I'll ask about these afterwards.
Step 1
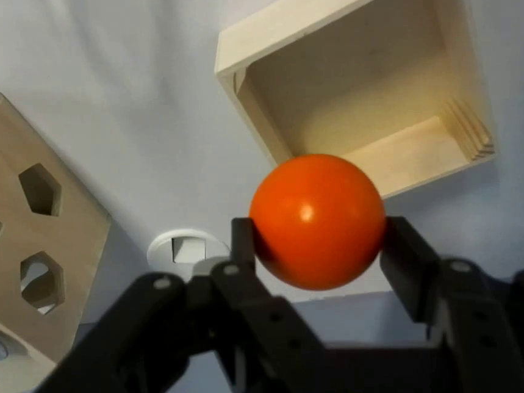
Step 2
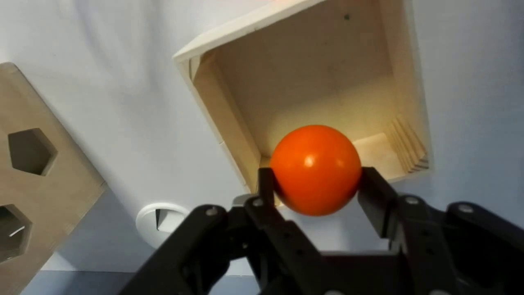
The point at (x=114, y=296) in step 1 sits 46.2 centimetres from the camera.
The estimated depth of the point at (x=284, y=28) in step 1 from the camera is 23.8 centimetres.
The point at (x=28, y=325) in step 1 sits 26.6 centimetres from the camera.
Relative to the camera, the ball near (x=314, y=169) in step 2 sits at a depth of 15.1 centimetres.
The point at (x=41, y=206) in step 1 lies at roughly 32.6 centimetres from the camera.
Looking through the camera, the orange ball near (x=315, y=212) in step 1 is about 15.2 centimetres away.
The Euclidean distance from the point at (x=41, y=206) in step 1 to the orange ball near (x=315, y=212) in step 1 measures 25.2 centimetres.
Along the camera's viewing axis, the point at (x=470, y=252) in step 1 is 43.3 centimetres out.
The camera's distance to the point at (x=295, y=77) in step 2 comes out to 23.5 centimetres.
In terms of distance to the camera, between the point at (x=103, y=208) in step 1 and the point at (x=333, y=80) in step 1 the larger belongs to the point at (x=103, y=208) in step 1.
